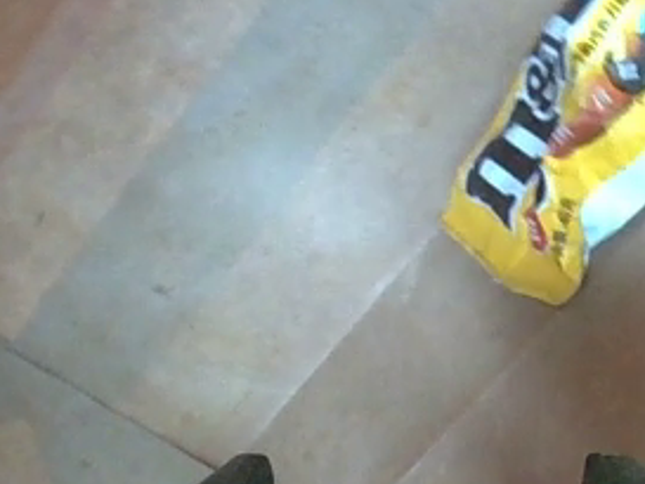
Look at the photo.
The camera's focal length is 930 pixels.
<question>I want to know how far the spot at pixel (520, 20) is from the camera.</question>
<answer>Looks like 10.5 in.</answer>
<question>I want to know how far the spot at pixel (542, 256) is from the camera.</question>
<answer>Looks like 9.0 in.</answer>
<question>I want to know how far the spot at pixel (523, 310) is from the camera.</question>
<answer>Looks like 9.4 in.</answer>
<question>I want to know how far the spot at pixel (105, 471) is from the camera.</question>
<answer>Looks like 11.6 in.</answer>
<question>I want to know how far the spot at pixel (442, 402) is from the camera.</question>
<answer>Looks like 9.7 in.</answer>
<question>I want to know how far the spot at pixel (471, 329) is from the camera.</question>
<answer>Looks like 9.7 in.</answer>
